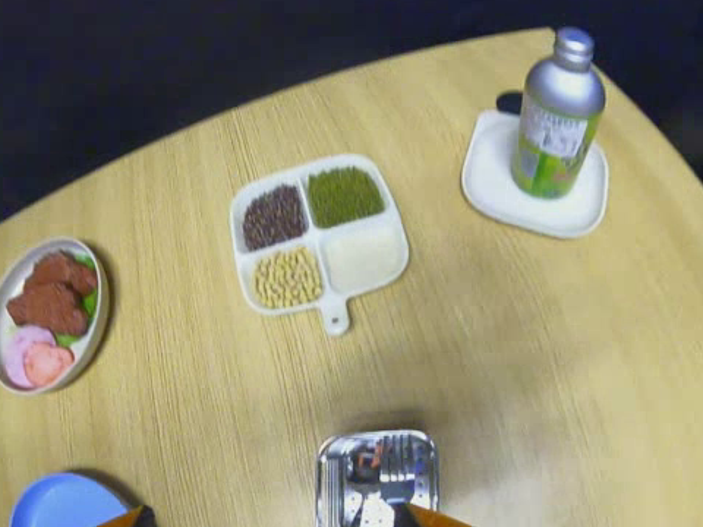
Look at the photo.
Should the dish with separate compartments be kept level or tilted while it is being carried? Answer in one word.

Level

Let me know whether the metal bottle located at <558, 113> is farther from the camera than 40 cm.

No

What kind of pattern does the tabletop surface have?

It has a light wood-grain pattern of fine streaks.

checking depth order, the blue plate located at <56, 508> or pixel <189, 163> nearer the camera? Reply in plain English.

Of the blue plate located at <56, 508> and pixel <189, 163>, nearest the camera position is the blue plate located at <56, 508>.

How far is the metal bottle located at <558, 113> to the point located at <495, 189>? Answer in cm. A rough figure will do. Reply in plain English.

The distance separating the metal bottle located at <558, 113> and the point located at <495, 189> is roughly 14 cm.

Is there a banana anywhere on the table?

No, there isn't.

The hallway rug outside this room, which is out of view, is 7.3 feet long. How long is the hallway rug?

7.3 feet

